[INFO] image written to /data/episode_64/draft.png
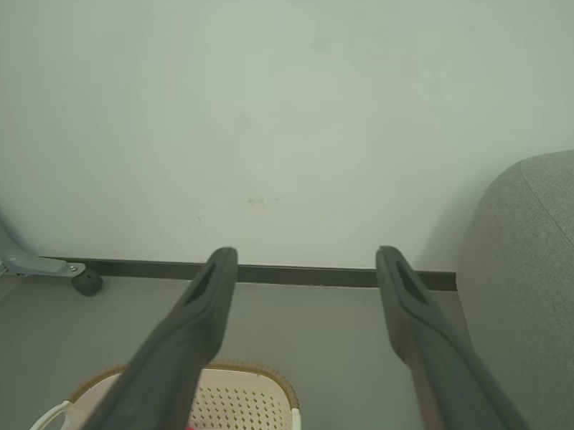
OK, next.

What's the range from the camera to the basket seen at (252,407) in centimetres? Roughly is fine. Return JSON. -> {"value_cm": 46}
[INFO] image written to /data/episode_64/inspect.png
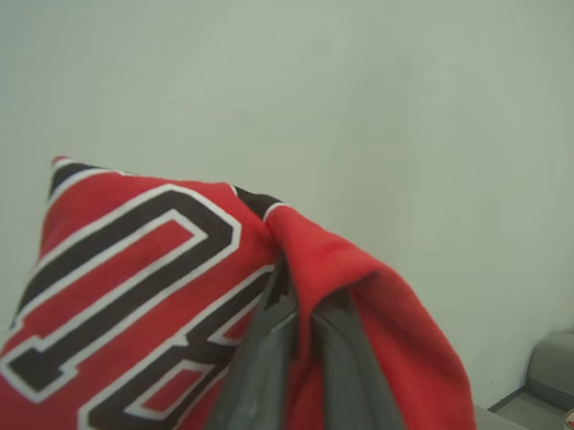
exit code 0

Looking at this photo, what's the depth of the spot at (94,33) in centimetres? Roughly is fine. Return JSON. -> {"value_cm": 37}
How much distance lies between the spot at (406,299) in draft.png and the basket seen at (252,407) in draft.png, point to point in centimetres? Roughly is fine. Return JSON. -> {"value_cm": 46}
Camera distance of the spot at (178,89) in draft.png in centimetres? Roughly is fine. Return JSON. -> {"value_cm": 58}
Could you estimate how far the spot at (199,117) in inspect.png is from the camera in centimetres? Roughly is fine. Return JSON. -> {"value_cm": 44}
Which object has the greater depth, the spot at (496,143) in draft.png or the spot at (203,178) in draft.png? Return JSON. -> {"value": "spot at (203,178) in draft.png"}
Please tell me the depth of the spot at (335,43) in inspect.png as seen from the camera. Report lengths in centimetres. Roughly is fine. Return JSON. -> {"value_cm": 53}
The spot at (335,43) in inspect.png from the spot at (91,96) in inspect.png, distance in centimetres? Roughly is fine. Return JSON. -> {"value_cm": 33}
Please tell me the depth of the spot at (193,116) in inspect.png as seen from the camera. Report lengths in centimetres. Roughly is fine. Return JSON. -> {"value_cm": 43}
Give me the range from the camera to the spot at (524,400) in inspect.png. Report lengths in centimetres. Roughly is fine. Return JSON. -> {"value_cm": 137}
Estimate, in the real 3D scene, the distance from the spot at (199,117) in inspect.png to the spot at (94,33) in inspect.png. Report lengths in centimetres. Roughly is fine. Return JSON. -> {"value_cm": 12}
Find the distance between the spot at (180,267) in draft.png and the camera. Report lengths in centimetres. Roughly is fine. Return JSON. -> {"value_cm": 79}
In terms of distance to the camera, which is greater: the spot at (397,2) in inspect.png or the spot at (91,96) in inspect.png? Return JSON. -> {"value": "spot at (397,2) in inspect.png"}
